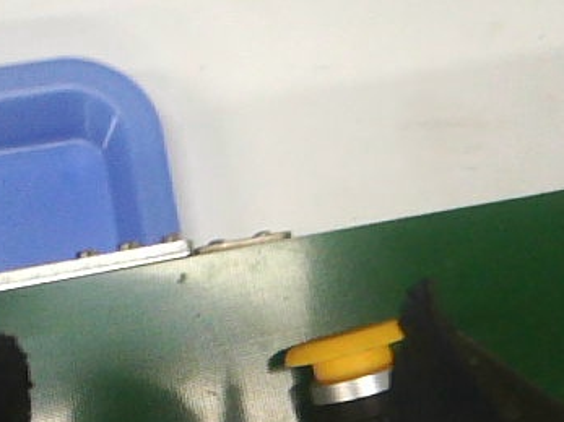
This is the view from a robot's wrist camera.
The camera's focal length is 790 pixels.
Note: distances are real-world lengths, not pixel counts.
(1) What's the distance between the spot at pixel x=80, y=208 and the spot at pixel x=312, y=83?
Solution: ~115 millimetres
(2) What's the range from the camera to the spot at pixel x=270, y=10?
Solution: ~356 millimetres
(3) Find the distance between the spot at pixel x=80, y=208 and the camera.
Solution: ~316 millimetres
